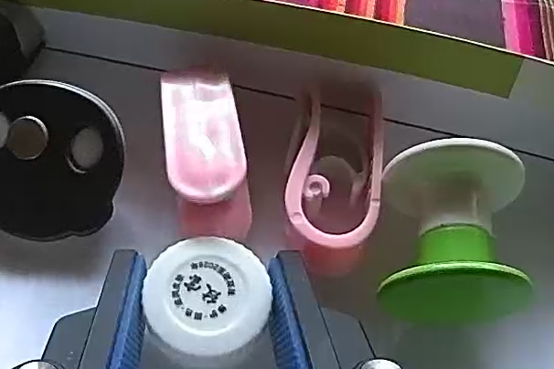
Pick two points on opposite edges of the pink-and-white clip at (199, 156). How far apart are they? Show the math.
Actual size ≈ 1.7 cm
Edges: (165, 160), (244, 152)
Apparent size = √((244 - 165)² + (160 - 152)²) = 79 px
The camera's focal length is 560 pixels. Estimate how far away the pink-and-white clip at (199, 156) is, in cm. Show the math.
Distance from the camera = focal length · actual size / apparent size = 560 · 1.7 / 79 = 12.1 cm
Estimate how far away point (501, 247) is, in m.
0.12
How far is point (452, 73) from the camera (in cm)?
12.9
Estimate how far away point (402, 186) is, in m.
0.12
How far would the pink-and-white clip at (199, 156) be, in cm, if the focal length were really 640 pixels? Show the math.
Distance from the camera = focal length · actual size / apparent size = 640 · 1.7 / 79 = 13.8 cm
